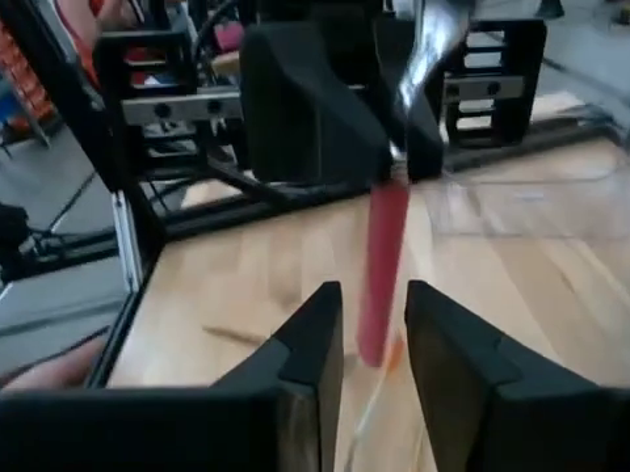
Tell me which of the point at x=265, y=367 and the point at x=150, y=312 is more distant from the lens.
The point at x=150, y=312 is farther.
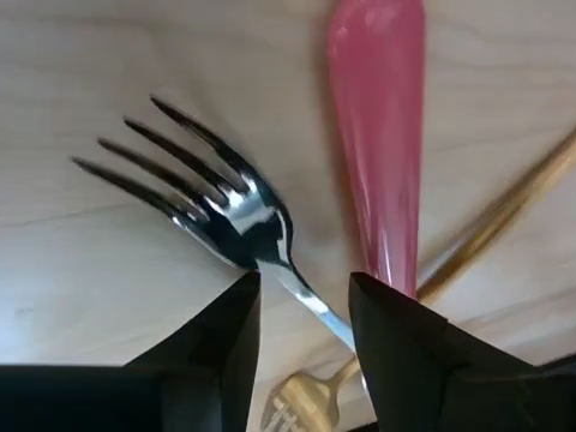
Tell me which of the point at x=275, y=209 and the point at x=264, y=329 is more distant from the lens.
The point at x=264, y=329 is farther.
